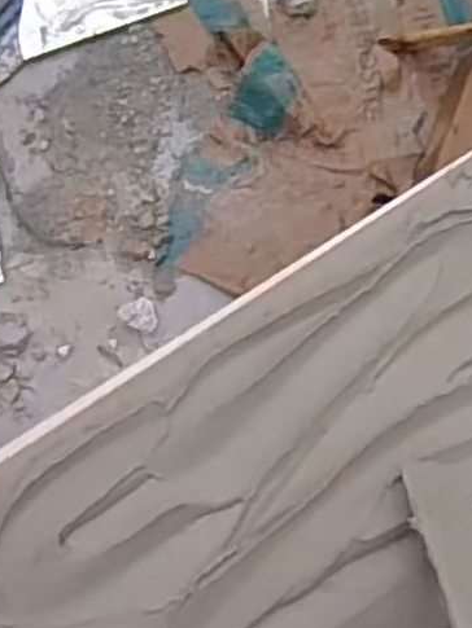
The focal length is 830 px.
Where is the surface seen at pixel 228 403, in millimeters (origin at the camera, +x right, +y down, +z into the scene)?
(-6, 72, 666)

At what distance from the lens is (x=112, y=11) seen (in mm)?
1161

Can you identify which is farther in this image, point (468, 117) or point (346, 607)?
point (468, 117)

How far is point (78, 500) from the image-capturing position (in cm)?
63.8

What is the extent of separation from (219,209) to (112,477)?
1.885 ft

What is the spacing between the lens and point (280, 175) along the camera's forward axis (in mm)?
1181

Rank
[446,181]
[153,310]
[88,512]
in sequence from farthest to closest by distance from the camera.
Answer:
1. [153,310]
2. [446,181]
3. [88,512]

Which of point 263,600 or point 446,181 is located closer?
point 263,600

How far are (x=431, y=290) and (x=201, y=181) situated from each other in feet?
1.741

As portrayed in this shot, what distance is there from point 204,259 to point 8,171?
11.81 inches

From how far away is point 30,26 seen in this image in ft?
3.787

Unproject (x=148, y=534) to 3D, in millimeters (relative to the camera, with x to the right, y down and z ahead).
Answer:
(-68, 170, 639)

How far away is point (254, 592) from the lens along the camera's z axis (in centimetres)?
65.0

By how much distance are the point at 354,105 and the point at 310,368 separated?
0.619 metres

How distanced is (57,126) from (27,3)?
0.608 ft

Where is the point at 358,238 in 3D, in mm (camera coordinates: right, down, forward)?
(104, -64, 706)

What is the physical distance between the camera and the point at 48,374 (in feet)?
3.634

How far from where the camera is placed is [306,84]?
118.2 centimetres

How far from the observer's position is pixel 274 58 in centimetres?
115.1

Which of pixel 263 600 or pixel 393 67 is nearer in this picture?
pixel 263 600

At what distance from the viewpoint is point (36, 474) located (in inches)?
25.14

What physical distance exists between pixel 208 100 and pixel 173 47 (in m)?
0.094

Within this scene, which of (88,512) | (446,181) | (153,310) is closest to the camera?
(88,512)
